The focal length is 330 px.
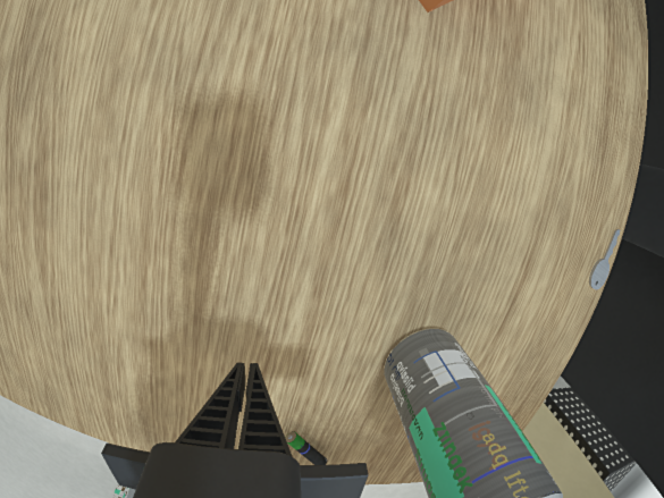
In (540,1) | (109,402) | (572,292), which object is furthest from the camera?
(572,292)

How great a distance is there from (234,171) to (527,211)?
17.7cm

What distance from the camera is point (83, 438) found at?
1.237 meters

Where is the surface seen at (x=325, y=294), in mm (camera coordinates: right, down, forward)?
(-4, 25, 186)

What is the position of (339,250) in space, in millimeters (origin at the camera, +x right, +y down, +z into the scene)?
(4, 1, 178)

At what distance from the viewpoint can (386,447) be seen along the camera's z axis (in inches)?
9.45

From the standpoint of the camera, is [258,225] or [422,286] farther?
[422,286]

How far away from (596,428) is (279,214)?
200.2 cm

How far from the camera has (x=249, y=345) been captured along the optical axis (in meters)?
0.191

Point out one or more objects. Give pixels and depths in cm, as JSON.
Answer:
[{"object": "can", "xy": [464, 433], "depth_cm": 12.1}, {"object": "key", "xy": [603, 266], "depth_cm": 21.1}, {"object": "battery", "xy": [305, 449], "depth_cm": 21.6}]

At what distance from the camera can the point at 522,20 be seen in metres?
0.149

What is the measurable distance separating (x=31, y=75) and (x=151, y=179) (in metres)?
0.111

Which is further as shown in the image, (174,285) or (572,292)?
(572,292)

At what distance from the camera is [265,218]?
0.167 metres

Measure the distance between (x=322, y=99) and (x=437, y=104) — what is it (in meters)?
0.062

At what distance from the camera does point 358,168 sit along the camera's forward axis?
0.166 m

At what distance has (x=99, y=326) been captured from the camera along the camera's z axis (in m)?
0.174

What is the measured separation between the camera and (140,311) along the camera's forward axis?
0.572 ft
